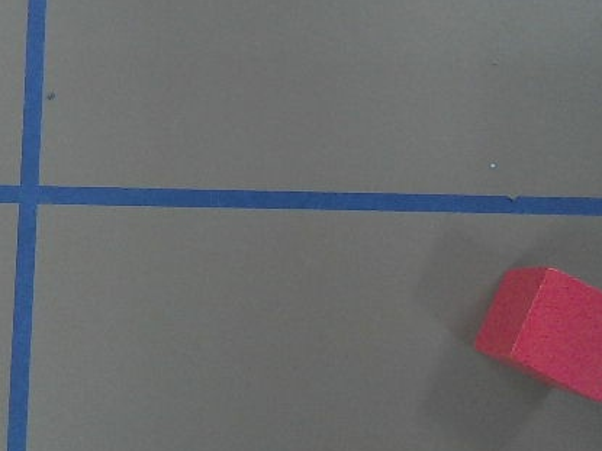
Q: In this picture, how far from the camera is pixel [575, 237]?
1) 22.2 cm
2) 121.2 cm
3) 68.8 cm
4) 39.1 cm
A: 4)
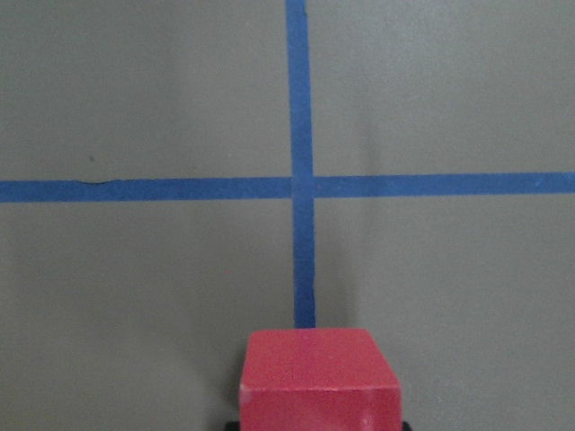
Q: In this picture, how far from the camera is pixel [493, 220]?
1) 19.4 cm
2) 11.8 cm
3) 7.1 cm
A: 1)
